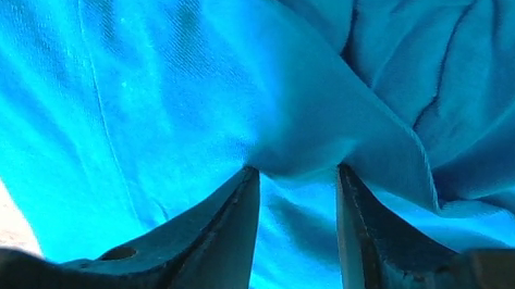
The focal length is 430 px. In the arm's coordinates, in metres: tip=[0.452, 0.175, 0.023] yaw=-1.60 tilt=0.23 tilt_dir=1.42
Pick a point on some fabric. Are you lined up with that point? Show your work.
Fabric: pixel (431, 25)
Going straight down, the gripper lands at: (296, 173)
Error right in the picture ≈ 0.033 m
Error up in the picture ≈ 0.061 m
Picture right, in the arm's axes = (cos(yaw), sin(yaw)) = (cos(-1.60), sin(-1.60)) = (-0.029, -1.000)
Picture up, in the arm's axes = (-sin(yaw), cos(yaw)) = (1.000, -0.029)
Move = error right × picture right + error up × picture up = 0.033 × (-0.029, -1.000) + 0.061 × (1.000, -0.029) = (0.060, -0.035) m
Goal = tip + move = (0.452, 0.175) + (0.060, -0.035) = (0.512, 0.140) m
Distance to move = √(0.060² + (-0.035)²) = 0.069 m
Lined up (within 0.02 m)? 0.069 ≥ 0.02, so no
